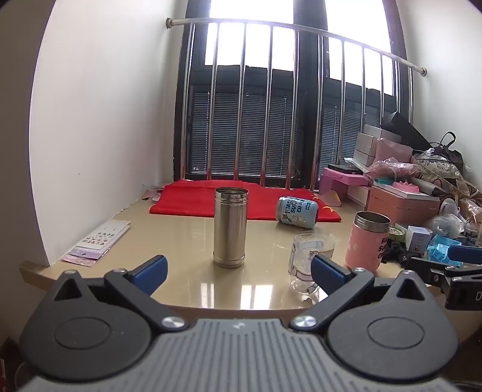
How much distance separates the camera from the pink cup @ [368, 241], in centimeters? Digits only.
38.3
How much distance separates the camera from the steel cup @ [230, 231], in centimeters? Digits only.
41.0
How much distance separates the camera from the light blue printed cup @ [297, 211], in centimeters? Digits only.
62.5
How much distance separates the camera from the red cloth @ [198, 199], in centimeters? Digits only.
80.7
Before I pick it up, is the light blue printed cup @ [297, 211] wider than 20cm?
no
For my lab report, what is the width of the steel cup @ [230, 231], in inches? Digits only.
2.4
